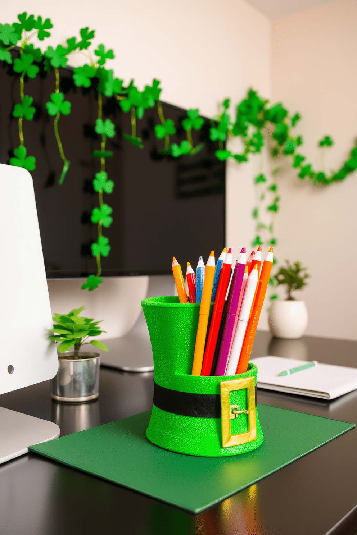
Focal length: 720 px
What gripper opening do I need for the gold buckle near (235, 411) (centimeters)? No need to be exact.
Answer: around 3 cm
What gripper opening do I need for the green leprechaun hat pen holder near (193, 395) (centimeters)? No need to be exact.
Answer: around 9 cm
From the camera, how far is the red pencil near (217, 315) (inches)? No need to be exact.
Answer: around 24 in
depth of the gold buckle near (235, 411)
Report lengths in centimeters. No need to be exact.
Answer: around 60 cm
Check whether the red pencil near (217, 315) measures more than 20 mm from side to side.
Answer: no
